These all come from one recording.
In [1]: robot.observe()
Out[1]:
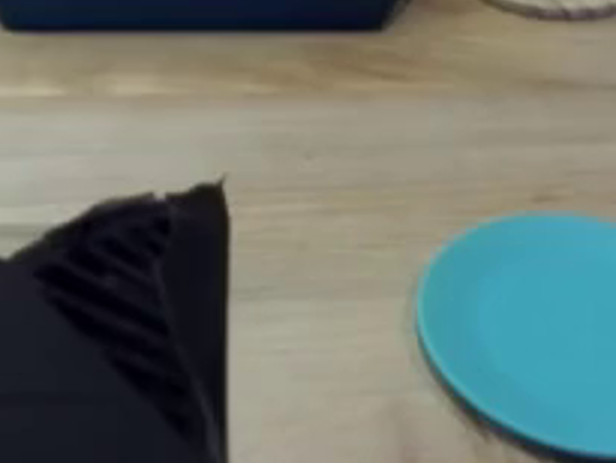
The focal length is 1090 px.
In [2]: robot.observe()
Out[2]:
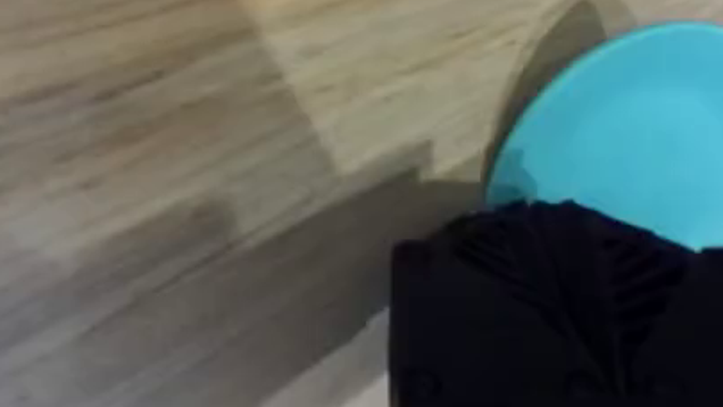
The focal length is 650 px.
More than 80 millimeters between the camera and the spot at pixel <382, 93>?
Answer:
Yes
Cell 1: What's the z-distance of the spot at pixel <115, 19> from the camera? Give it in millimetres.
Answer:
550 millimeters
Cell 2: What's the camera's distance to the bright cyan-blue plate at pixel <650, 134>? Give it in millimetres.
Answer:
197 millimeters
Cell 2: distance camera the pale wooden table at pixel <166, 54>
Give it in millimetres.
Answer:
112 millimeters
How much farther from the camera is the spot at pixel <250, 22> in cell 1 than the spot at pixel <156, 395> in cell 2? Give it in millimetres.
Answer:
416 millimeters
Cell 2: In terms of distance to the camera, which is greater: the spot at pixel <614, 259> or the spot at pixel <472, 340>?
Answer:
The spot at pixel <614, 259>
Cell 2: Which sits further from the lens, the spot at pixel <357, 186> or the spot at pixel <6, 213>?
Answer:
The spot at pixel <357, 186>
